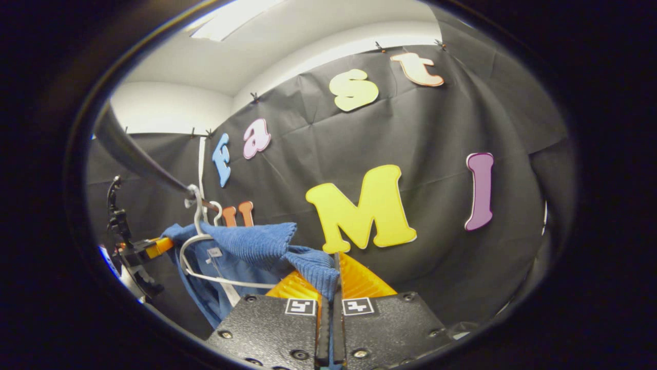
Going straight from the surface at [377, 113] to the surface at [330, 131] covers 8.2 in.
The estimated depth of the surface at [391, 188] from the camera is 20.3 in.
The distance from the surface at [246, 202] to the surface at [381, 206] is 26.5 in.
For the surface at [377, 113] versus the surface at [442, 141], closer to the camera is the surface at [442, 141].
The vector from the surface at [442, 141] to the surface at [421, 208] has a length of 10.8 in.
